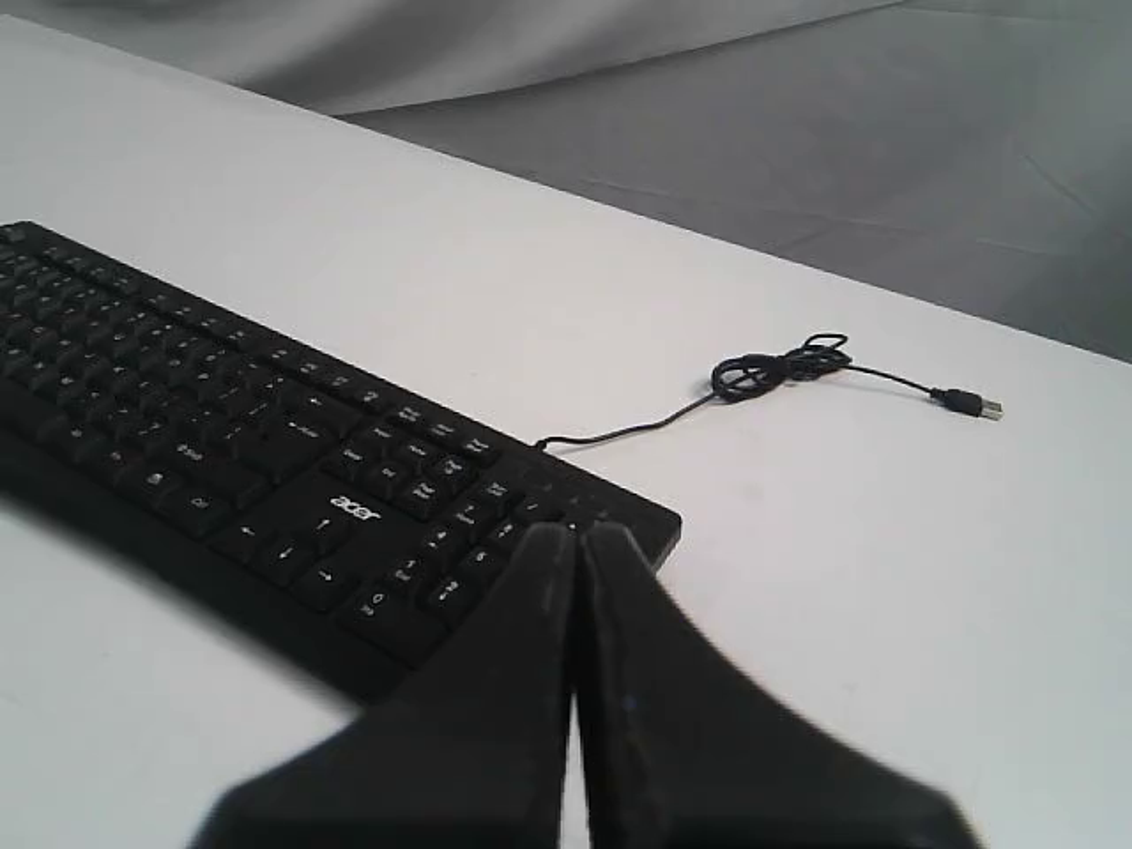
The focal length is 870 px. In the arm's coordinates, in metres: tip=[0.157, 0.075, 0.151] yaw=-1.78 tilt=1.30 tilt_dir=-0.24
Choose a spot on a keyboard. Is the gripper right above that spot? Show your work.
Keyboard: at (264, 460)
Going straight down, the gripper lands: below the image
Error right in the image ≈ -0.108 m
Error up in the image ≈ 0.202 m
Image right, in the arm's axes = (cos(yaw), sin(yaw)) = (cos(-1.78), sin(-1.78)) = (-0.208, -0.978)
Image up, in the arm's axes = (-sin(yaw), cos(yaw)) = (0.978, -0.208)
Move = error right × image right + error up × image up = -0.108 × (-0.208, -0.978) + 0.202 × (0.978, -0.208) = (0.220, 0.064) m
Goal = tip + move = (0.157, 0.075) + (0.220, 0.064) = (0.377, 0.139) m
Distance to move = √(0.220² + 0.064²) = 0.229 m
Lined up (within 0.02 m)? 0.229 ≥ 0.02, so no
